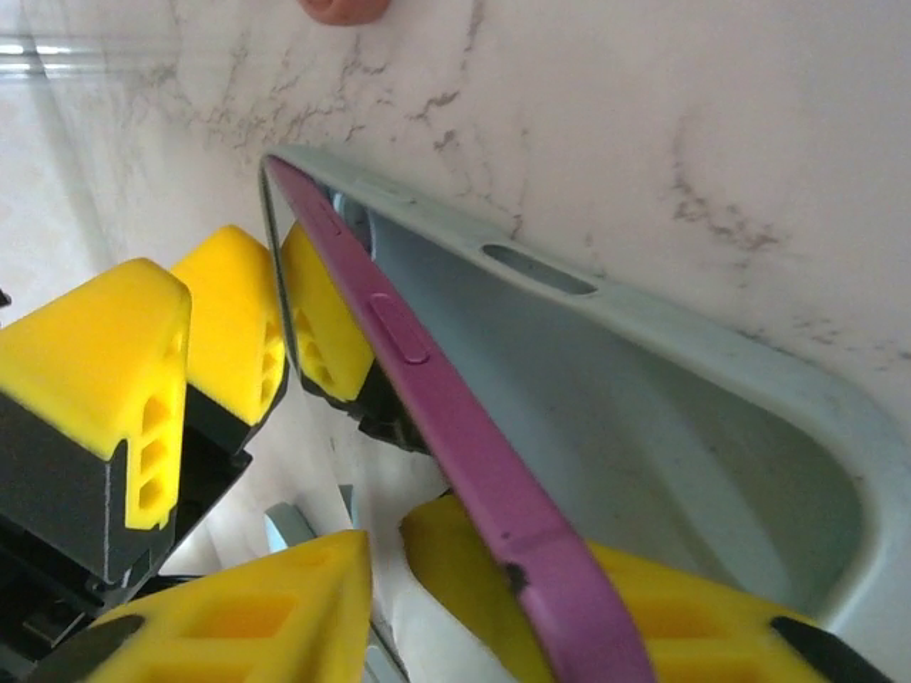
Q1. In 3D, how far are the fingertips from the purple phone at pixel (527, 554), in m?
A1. 0.043 m.

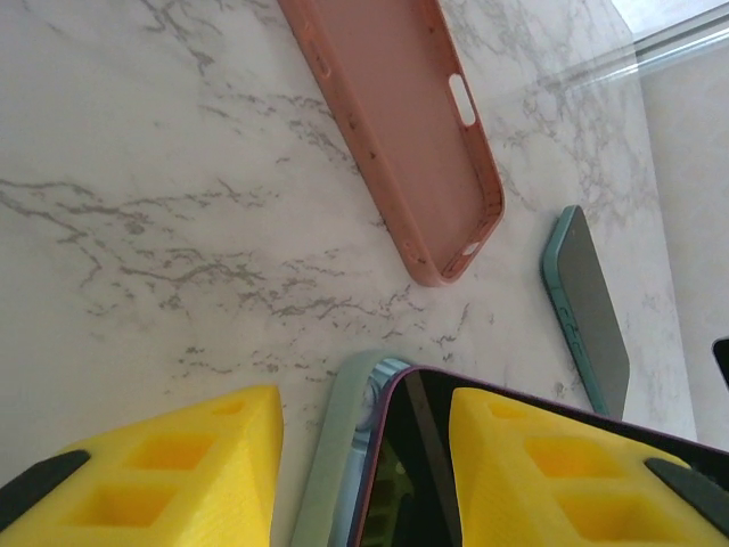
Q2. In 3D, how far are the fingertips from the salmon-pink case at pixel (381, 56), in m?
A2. 0.122 m.

